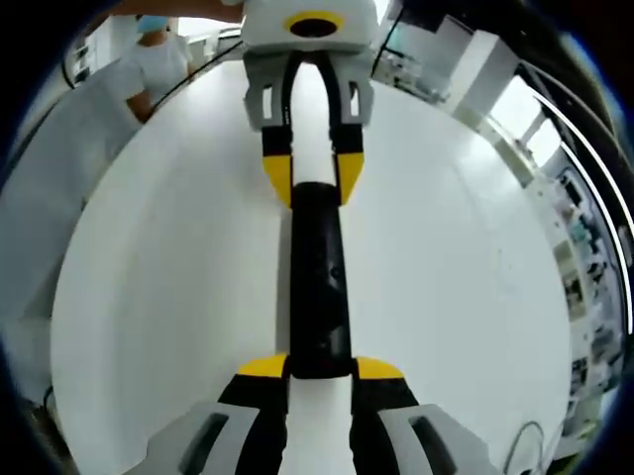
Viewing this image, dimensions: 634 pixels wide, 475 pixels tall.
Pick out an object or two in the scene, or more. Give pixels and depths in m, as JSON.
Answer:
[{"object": "remote", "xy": [319, 287], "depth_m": 0.122}]

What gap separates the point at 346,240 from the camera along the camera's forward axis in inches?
7.18

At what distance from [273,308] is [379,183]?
184 mm

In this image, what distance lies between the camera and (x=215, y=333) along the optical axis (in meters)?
0.12

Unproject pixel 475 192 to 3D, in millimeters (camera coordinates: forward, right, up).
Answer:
(313, 304, 117)

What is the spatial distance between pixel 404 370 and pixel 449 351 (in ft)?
0.19

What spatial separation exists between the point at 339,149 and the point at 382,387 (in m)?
0.15

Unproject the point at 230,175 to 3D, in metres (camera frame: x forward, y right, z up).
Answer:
(0.187, -0.088, 0.077)

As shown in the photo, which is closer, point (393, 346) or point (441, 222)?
point (393, 346)

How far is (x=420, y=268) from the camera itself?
0.620 ft

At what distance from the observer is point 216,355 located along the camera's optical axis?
0.12 meters

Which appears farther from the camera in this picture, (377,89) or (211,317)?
(377,89)

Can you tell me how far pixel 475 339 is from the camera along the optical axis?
6.57 inches

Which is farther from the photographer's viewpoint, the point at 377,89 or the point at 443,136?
the point at 377,89

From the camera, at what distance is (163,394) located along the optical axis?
9.1cm

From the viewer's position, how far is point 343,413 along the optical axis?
4.58 inches

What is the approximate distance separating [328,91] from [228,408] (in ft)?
0.62

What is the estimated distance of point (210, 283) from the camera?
0.14m
